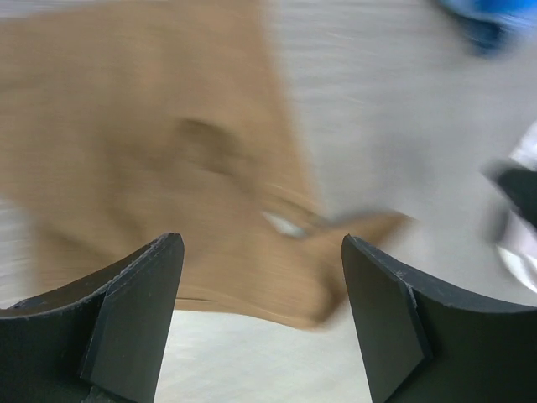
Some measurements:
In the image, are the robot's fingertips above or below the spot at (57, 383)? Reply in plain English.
The robot's fingertips appear above the spot at (57, 383) in the image.
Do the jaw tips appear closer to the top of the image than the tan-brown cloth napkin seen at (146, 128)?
No.
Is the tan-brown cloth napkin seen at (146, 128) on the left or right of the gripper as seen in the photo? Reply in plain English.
Pretty sure it's left.
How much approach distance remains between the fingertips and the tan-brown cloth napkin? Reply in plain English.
130 millimeters along the approach axis.
